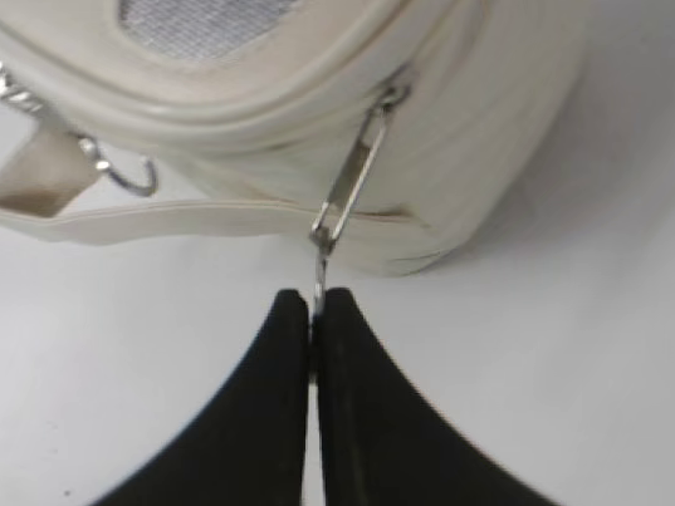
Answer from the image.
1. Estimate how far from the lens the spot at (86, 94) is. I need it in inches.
4.7 inches
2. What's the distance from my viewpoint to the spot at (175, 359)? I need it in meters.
0.271 meters
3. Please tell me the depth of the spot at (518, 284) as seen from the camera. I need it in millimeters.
228 millimeters
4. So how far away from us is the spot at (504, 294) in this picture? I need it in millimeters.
229 millimeters
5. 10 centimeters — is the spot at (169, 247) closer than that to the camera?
no
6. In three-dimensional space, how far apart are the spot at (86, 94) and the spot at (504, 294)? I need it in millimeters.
163 millimeters
